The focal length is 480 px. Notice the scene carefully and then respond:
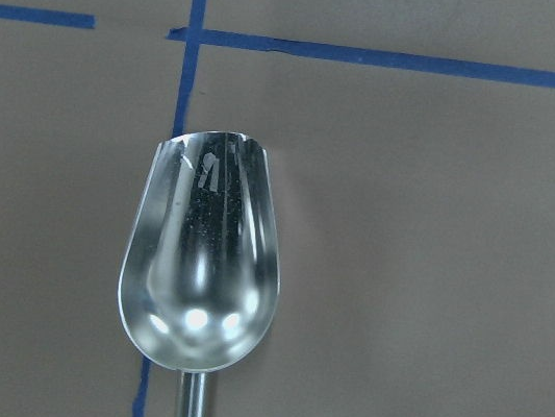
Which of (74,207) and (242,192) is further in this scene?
(74,207)

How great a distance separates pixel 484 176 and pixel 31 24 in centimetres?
33.1

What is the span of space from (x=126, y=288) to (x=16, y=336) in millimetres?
107

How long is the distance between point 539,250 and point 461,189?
0.062m

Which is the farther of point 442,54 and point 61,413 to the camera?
point 61,413

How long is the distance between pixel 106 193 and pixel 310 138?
5.87 inches

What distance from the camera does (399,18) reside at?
307 millimetres

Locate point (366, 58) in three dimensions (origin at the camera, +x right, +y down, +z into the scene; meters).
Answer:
(0.058, -0.098, 0.311)

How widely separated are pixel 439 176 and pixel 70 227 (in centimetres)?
25.9

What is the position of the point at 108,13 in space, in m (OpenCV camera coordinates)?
(-0.118, -0.137, 0.339)

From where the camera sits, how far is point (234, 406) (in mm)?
336

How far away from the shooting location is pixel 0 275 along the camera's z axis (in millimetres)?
361

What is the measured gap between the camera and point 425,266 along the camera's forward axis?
0.312 m

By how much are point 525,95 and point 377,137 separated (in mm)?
96

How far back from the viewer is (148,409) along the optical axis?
34.6 cm

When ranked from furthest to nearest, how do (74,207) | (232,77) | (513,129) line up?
(74,207) → (232,77) → (513,129)

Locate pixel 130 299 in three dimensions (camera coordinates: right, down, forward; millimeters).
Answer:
(-95, 59, 320)

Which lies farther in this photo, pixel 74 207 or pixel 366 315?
pixel 74 207

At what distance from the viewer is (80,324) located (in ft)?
1.156

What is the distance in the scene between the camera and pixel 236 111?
1.073 ft

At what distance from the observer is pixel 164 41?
1.093 ft

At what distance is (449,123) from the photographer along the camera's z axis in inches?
12.00

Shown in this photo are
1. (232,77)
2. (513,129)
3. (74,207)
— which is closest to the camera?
(513,129)
